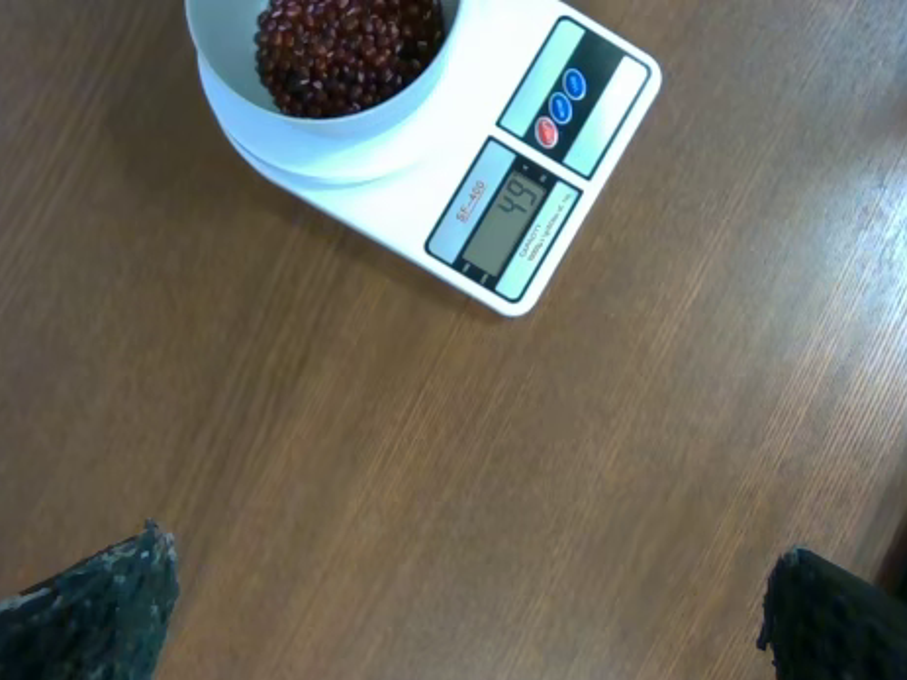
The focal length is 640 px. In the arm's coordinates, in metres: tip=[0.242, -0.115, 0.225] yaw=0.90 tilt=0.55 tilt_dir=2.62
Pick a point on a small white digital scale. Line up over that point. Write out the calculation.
Small white digital scale: pixel (469, 187)
Spot straight below the gripper: (518, 460)
Error right in the image ≈ -0.025 m
Error up in the image ≈ 0.137 m
Image right, in the arm's axes = (cos(yaw), sin(yaw)) = (cos(0.90), sin(0.90)) = (0.622, 0.783)
Image up, in the arm's axes = (-sin(yaw), cos(yaw)) = (-0.783, 0.622)
Move = error right × image right + error up × image up = -0.025 × (0.622, 0.783) + 0.137 × (-0.783, 0.622) = (-0.123, 0.066) m
New position = tip + move = (0.242, -0.115) + (-0.123, 0.066) = (0.119, -0.049) m
Length of the move = √((-0.123)² + 0.066²) = 0.140 m
Lined up already (within 0.02 m)? 0.140 ≥ 0.02, so no
